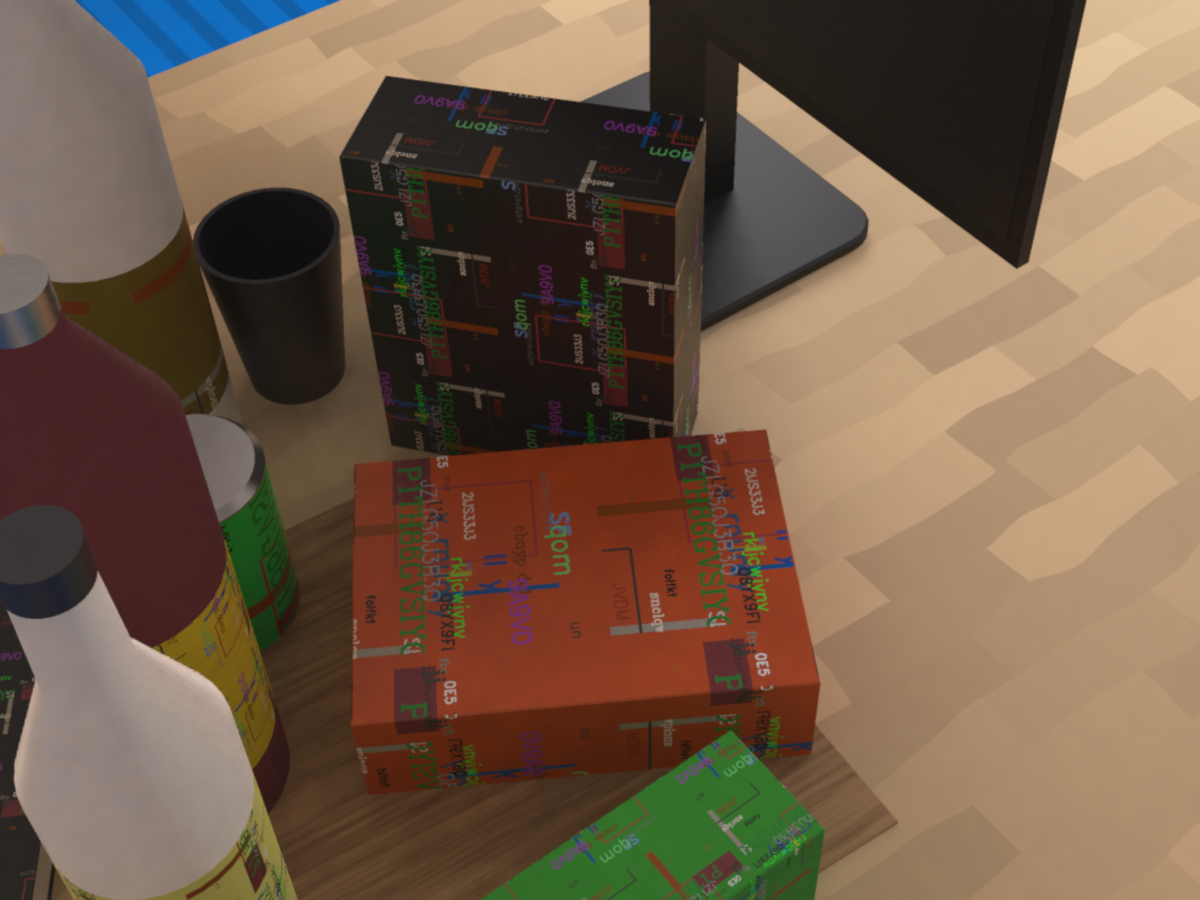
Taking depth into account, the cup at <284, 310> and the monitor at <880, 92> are 329 mm apart.
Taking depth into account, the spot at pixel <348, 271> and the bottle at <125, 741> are 525 mm apart.
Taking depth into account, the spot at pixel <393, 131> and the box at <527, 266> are 89 mm apart.
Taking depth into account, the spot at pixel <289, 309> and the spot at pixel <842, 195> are 366 mm apart.
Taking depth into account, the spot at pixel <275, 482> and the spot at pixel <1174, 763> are 483 mm apart.
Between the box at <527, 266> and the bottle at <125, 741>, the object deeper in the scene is the box.
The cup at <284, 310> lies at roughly 877 mm from the camera.
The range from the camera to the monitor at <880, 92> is 816 mm.
